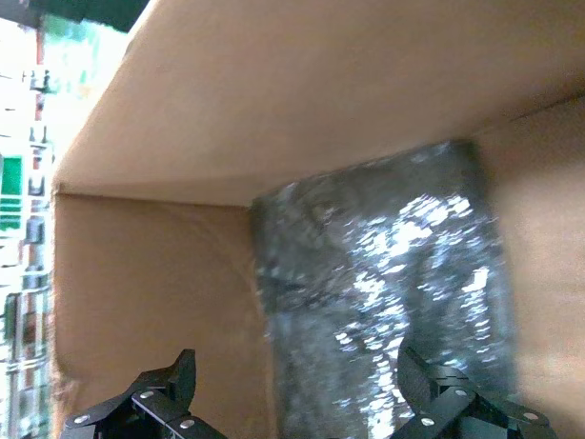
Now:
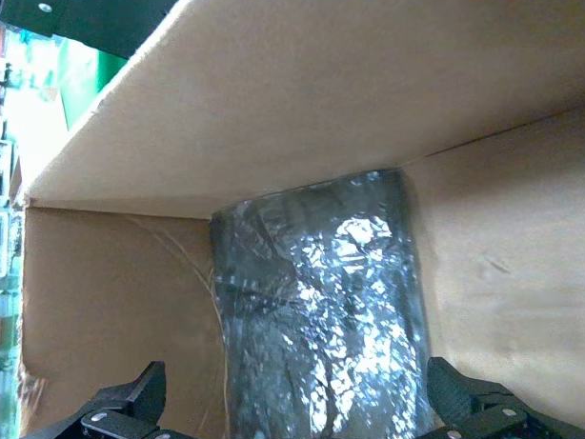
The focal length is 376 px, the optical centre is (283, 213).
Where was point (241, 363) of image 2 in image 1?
[288, 364]
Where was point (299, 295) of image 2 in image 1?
[355, 288]
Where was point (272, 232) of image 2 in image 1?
[320, 218]
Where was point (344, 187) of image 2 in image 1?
[406, 163]
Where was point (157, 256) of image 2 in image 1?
[194, 247]
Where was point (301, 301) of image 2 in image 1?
[357, 295]
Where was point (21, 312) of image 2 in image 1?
[53, 307]
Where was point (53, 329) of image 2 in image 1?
[86, 326]
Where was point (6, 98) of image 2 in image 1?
[45, 103]
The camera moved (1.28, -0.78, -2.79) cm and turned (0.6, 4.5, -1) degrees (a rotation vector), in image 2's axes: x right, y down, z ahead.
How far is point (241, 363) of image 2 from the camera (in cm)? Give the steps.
Same point in image 1: (288, 364)
Lens distortion: small
With the camera's turn undone = (288, 364) rotated by (-0.6, -4.5, 1) degrees = (256, 369)
Shift in x = 256 - 241 = 15 px
Pixels from centre = 256 - 283 = -27 px
Depth = (focal length * move right - pixels from centre * move ahead) / shift = (376 * 1.28 - (-27) * (-2.79)) / 15 = (481.28 - 75.33) / 15 = 405.95 / 15 = 27.1 cm
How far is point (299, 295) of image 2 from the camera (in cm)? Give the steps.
Same point in image 1: (355, 288)
Lens distortion: small
With the camera's turn undone = (355, 288) rotated by (-0.6, -4.5, 1) degrees = (324, 292)
Shift in x = 324 - 299 = 25 px
Pixels from centre = 324 - 283 = 41 px
Depth = (focal length * move right - pixels from centre * move ahead) / shift = (376 * 1.28 - 41 * (-2.79)) / 25 = (481.28 - (-114.39)) / 25 = 595.67 / 25 = 23.8 cm
